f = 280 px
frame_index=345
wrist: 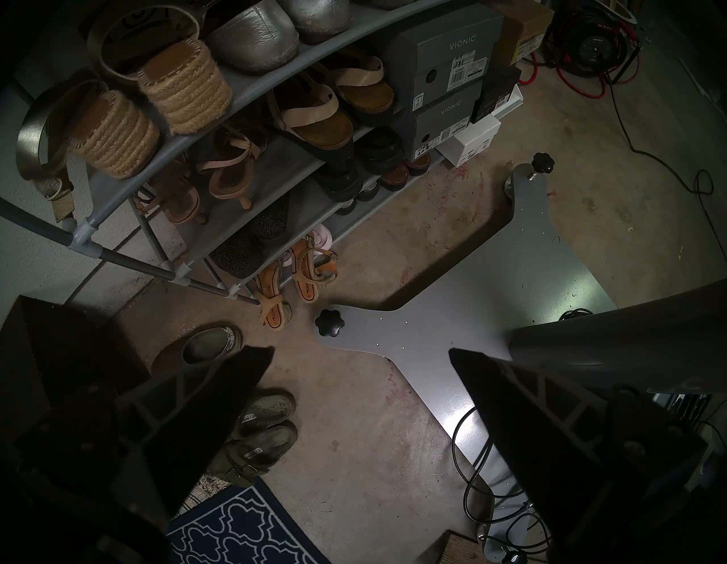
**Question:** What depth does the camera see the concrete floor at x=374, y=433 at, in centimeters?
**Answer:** Around 65.9 centimeters.

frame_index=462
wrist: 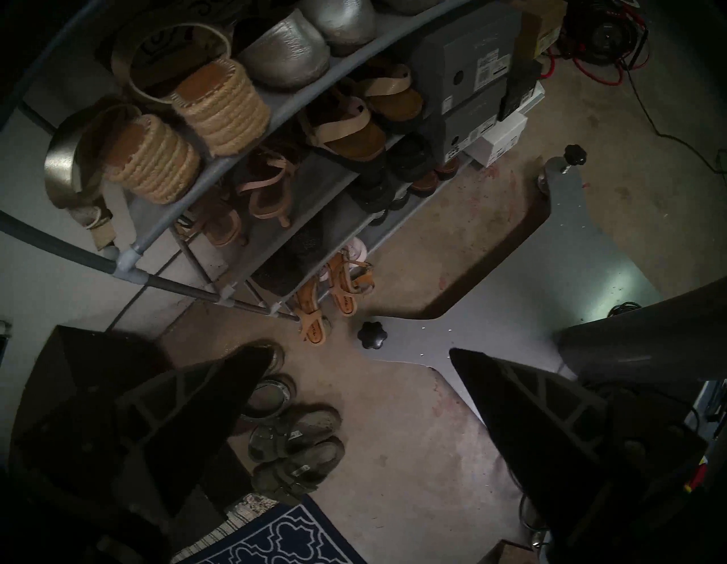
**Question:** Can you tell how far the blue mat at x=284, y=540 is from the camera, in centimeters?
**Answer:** Around 59.2 centimeters.

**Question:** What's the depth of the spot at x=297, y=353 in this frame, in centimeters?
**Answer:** Around 73.1 centimeters.

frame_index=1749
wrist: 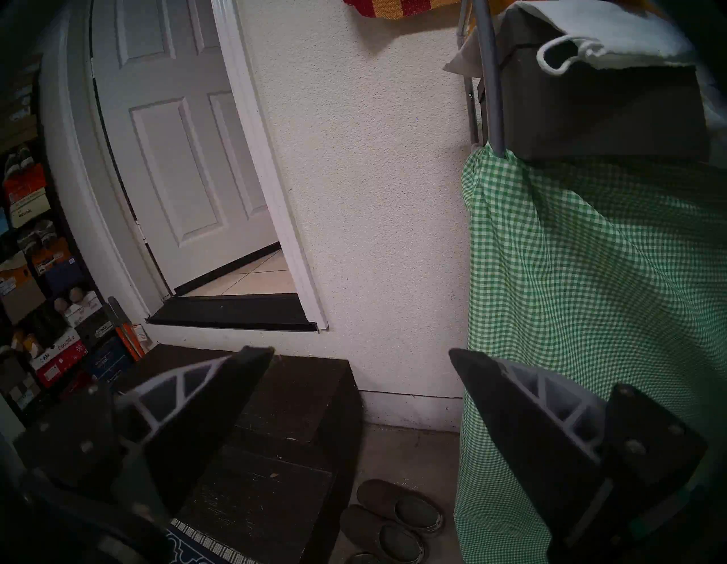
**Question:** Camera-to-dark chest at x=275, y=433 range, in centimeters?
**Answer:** Around 64.4 centimeters.

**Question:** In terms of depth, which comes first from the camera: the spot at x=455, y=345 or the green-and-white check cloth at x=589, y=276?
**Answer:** The green-and-white check cloth at x=589, y=276.

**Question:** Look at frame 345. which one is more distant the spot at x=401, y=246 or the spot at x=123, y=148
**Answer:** The spot at x=401, y=246.

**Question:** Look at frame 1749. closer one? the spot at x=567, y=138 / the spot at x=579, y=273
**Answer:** The spot at x=567, y=138.

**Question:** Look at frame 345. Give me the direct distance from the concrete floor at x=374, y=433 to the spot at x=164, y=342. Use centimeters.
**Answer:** Around 62.6 centimeters.

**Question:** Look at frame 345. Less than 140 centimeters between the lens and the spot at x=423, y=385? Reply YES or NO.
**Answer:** YES.

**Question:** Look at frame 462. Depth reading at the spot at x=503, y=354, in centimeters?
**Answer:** Around 57.1 centimeters.

